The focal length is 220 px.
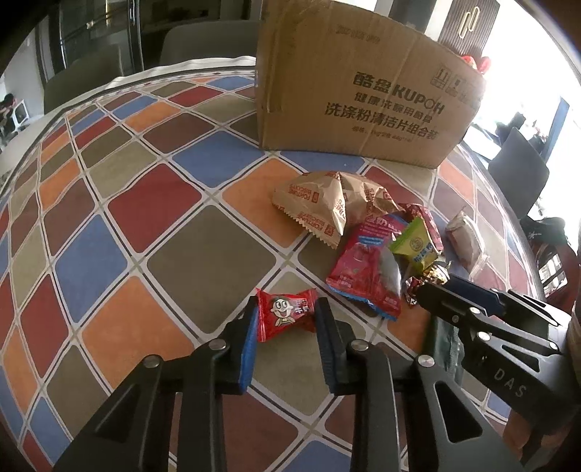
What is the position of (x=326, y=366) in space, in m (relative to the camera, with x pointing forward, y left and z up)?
(0.078, -0.015, -0.047)

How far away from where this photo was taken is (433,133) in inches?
7.00

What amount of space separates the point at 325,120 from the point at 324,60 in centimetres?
5.8

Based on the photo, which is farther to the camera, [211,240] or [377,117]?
[377,117]

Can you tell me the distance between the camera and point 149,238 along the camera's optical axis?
13.8 cm

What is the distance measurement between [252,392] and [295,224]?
0.377ft

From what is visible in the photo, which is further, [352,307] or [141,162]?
[141,162]

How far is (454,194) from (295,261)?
9.18 inches

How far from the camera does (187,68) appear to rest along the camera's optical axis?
1.087 feet

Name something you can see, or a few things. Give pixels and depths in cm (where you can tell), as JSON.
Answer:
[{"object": "window", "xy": [545, 72]}, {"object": "tablecloth", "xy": [145, 203], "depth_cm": 15.2}]

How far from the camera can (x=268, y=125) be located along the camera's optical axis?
168mm

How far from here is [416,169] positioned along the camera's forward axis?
0.226 metres

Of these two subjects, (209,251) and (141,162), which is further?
(141,162)

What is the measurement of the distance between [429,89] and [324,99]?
0.101 meters

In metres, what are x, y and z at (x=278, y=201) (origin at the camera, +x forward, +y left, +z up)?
(0.158, 0.007, 0.033)

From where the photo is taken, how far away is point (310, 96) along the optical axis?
0.476 feet

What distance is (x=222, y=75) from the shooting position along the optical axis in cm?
30.5

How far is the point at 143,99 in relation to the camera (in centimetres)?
24.7
